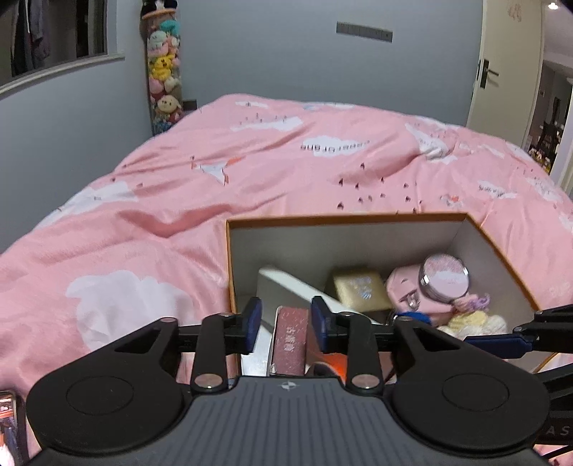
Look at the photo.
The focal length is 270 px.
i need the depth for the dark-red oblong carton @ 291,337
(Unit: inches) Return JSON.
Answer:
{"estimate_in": 7.3}
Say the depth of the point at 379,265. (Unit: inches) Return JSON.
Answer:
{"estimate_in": 12.3}
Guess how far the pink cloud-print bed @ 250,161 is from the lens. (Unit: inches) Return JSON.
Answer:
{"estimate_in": 21.1}
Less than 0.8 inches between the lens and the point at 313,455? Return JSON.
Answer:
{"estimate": false}
